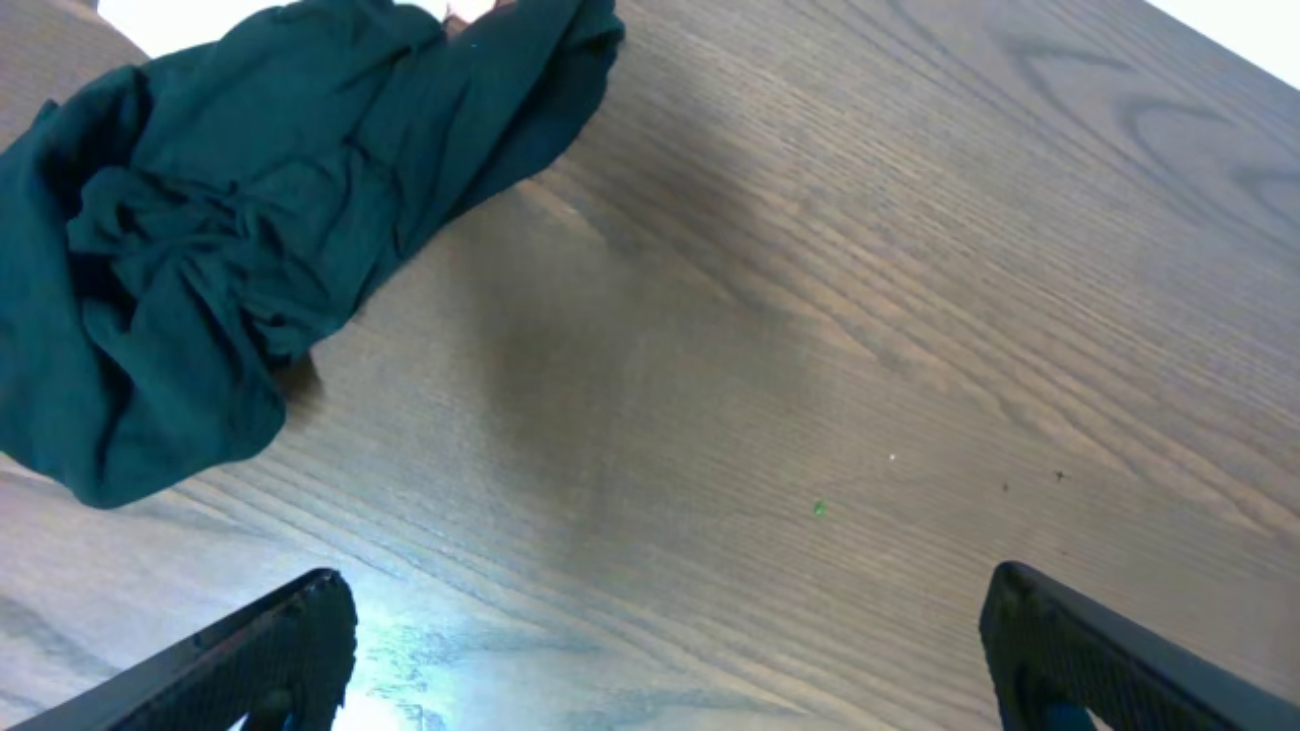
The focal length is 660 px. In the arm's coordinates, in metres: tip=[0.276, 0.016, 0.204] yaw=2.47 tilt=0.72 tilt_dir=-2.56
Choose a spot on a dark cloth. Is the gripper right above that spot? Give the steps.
Dark cloth: pixel (244, 224)
Going straight down, the gripper lands at: (525, 541)
Error right in the image ≈ -0.116 m
Error up in the image ≈ 0.117 m
Image right, in the arm's axes = (cos(yaw), sin(yaw)) = (cos(2.47), sin(2.47)) = (-0.783, 0.622)
Image up, in the arm's axes = (-sin(yaw), cos(yaw)) = (-0.622, -0.783)
Move = error right × image right + error up × image up = -0.116 × (-0.783, 0.622) + 0.117 × (-0.622, -0.783) = (0.018, -0.164) m
Target = tip + move = (0.276, 0.016) + (0.018, -0.164) = (0.294, -0.148) m
Distance to move = √(0.018² + (-0.164)²) = 0.165 m
Lined up (within 0.02 m)? 0.165 ≥ 0.02, so no
